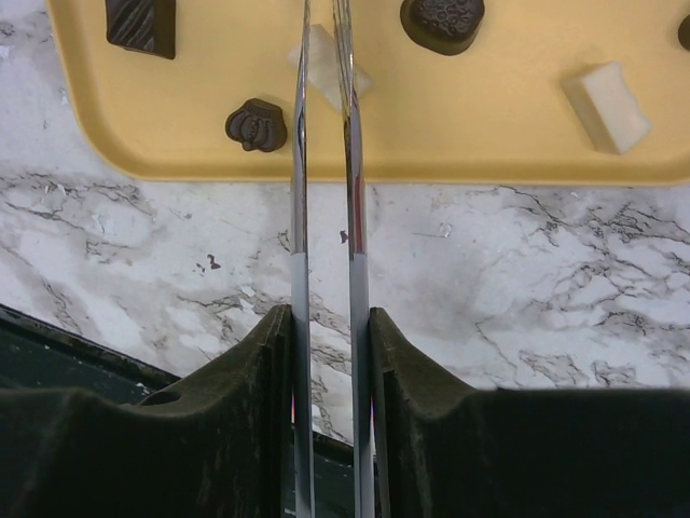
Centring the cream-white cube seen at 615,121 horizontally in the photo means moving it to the left.
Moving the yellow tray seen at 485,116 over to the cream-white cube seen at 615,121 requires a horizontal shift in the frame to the right.
